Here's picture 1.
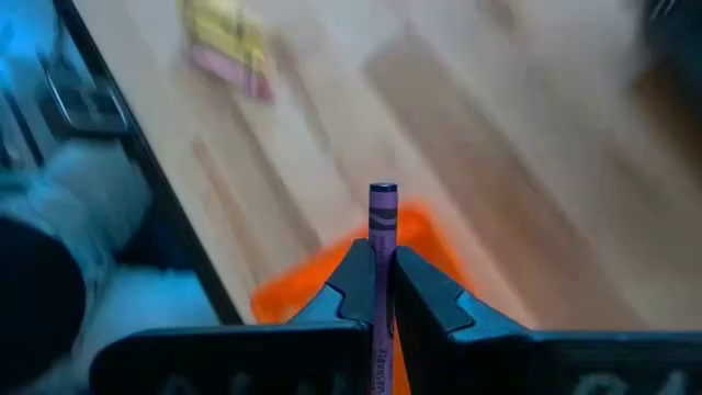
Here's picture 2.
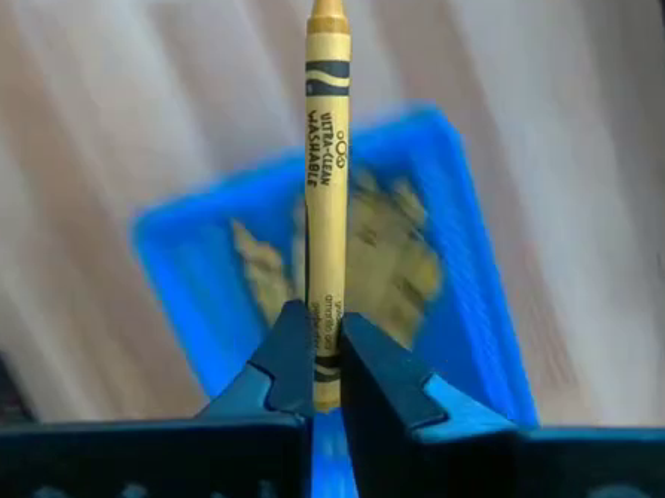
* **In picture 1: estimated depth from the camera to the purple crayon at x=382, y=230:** 98 mm.
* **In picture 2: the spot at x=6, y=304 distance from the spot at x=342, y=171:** 243 mm.
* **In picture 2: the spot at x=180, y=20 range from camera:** 196 mm.
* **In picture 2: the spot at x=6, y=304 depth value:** 248 mm.
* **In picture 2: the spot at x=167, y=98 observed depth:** 207 mm.
